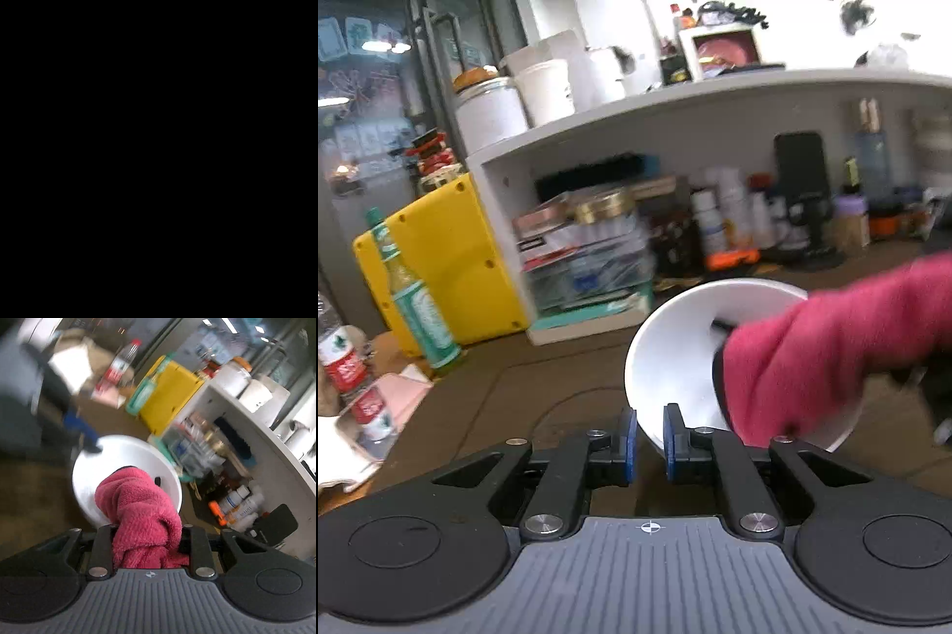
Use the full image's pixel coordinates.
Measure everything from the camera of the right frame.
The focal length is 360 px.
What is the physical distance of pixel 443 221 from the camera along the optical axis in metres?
0.409

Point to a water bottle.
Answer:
[338,355]

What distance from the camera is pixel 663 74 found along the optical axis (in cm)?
234.9

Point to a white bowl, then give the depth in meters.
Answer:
[673,342], 0.225 meters

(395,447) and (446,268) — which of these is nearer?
(395,447)

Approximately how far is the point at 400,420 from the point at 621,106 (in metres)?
0.431

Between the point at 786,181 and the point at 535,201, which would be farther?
the point at 535,201

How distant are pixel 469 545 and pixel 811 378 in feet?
0.450

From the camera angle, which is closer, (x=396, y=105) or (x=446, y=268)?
(x=446, y=268)

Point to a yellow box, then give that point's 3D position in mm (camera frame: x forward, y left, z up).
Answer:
(449, 262), at (433, 245, 73)

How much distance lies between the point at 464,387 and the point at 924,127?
76.9 cm

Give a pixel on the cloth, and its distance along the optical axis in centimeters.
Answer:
(839, 342), 12.7 centimeters

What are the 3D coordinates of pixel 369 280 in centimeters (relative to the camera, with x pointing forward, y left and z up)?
(45.1, 41.0, 5.9)

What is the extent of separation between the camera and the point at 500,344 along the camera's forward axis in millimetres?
463

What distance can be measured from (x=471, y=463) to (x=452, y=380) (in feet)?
1.214

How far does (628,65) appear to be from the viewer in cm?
216.7

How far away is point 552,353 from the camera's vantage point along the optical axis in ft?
1.311

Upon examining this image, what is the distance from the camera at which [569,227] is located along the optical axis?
1.414ft

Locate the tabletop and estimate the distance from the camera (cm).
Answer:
(499, 390), 36.1 cm

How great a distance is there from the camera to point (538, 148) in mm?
485

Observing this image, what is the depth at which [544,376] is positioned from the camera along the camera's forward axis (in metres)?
0.361

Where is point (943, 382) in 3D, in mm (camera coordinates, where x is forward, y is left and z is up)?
(101, -118, -24)

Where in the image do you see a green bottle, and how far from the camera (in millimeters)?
(415, 301), 402 millimeters
